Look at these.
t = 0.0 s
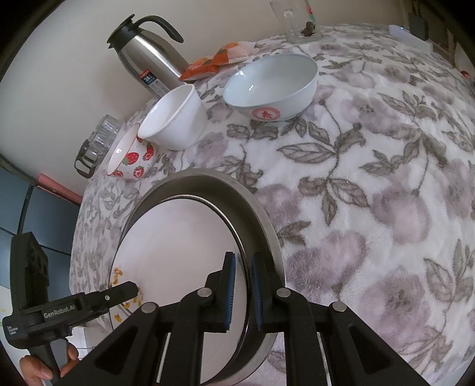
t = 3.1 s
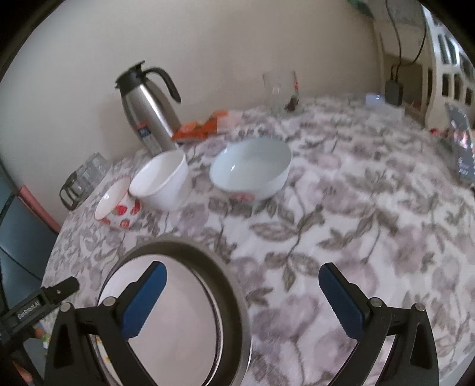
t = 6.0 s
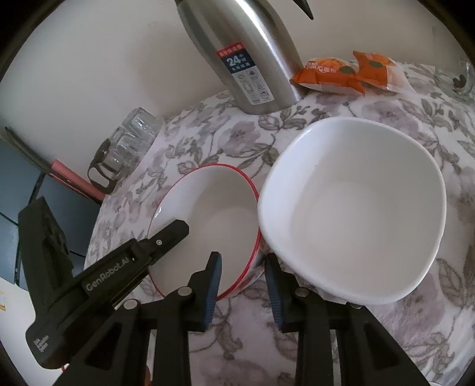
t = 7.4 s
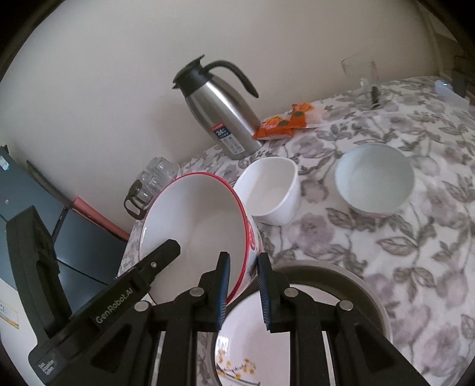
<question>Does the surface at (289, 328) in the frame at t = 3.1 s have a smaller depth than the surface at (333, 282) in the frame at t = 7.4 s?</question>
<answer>Yep.</answer>
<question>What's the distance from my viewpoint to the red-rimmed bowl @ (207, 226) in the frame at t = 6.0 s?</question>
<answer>About 0.172 m.</answer>
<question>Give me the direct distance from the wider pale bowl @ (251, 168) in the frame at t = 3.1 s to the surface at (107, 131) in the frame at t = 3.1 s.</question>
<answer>About 0.659 m.</answer>
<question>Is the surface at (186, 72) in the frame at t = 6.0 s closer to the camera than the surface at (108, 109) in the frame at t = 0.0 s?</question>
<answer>Yep.</answer>
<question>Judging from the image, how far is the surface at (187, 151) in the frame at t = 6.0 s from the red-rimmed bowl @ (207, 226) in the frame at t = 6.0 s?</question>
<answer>About 0.188 m.</answer>
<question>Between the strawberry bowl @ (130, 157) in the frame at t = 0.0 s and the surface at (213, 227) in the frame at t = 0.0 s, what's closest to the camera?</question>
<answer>The surface at (213, 227) in the frame at t = 0.0 s.</answer>
